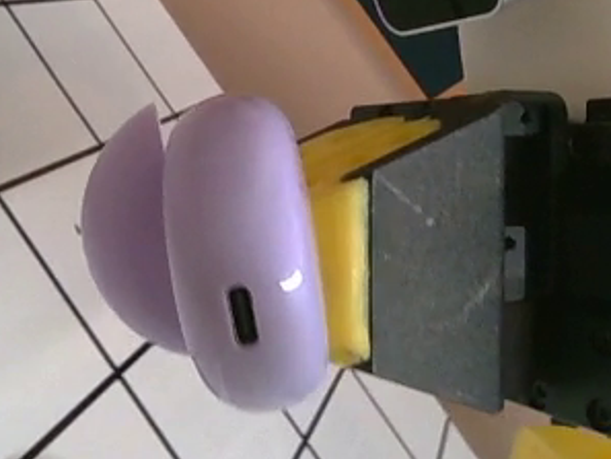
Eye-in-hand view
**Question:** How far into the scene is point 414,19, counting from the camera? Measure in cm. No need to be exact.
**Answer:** Maybe 20 cm.

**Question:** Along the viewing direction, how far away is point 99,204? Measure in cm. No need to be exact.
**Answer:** Somewhere near 13 cm.

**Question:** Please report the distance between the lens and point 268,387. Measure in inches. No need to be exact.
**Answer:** I'd say 5 in.

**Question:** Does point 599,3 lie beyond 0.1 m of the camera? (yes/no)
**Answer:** yes

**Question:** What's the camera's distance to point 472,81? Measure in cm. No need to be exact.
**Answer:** 21 cm from the camera.

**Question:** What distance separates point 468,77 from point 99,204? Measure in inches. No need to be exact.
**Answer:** About 5 in apart.

